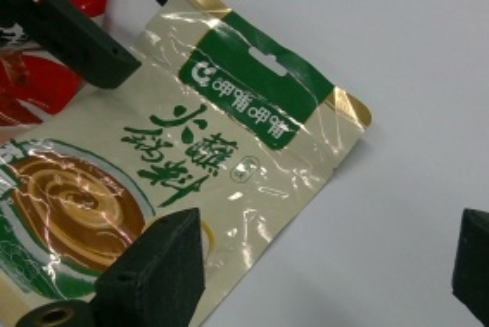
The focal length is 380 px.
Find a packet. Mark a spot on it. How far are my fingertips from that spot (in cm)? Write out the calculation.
Where the fingertips would meet: at (326, 229), depth ≈ 11.2 cm
Packet: at (225, 134), depth ≈ 18.9 cm
Ahead = object depth − fingertip depth = 18.9 − 11.2 = 7.7 cm
Right of the fingertips ≈ -4.4 cm
Down from the fingertips ≈ -4.3 cm
Distance = √(ahead² + right² + down²) = √(7.7² + (-4.4)² + (-4.3)²) = 9.9 cm
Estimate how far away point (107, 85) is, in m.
0.164
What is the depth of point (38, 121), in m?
0.175
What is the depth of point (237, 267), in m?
0.158
